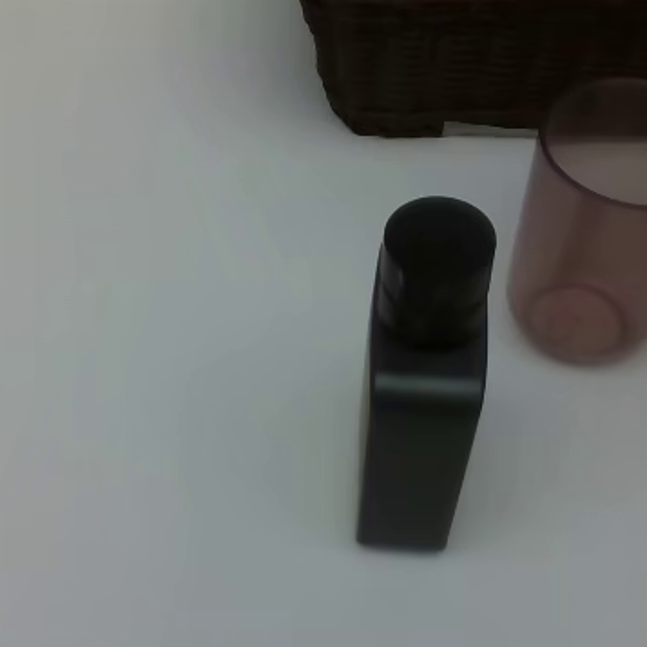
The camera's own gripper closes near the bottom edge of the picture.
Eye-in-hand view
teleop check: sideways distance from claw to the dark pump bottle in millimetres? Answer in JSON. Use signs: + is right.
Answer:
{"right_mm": 34}
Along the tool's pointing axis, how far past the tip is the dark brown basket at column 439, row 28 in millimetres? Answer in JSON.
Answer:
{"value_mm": 362}
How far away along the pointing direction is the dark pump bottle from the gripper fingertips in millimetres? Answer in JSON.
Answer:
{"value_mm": 185}
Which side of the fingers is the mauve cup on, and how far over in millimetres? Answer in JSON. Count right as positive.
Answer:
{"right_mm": 120}
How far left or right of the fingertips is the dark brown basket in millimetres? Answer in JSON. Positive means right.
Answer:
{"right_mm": 55}
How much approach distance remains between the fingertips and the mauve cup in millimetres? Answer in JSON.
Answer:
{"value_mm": 295}
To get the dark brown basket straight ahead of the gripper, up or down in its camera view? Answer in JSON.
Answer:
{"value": "up"}
